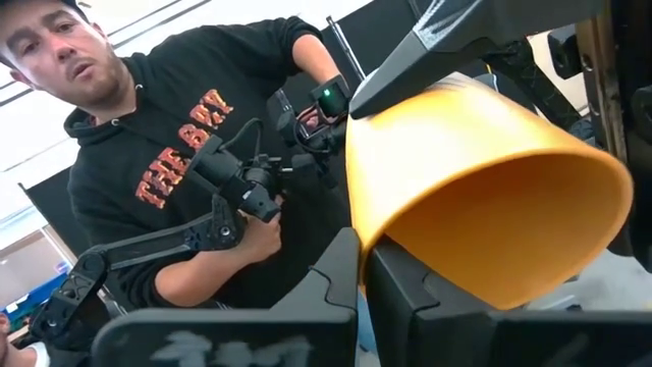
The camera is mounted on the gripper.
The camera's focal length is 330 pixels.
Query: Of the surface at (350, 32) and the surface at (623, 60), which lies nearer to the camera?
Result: The surface at (623, 60)
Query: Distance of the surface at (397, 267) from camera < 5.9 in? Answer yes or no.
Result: Yes
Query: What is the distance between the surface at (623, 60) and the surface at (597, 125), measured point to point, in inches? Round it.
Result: 1 in
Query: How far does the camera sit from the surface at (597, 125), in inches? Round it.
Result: 5 in
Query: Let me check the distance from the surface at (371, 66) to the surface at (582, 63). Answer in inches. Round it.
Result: 86 in
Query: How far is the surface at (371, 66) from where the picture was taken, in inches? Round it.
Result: 85 in
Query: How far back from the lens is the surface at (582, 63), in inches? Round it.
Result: 5 in
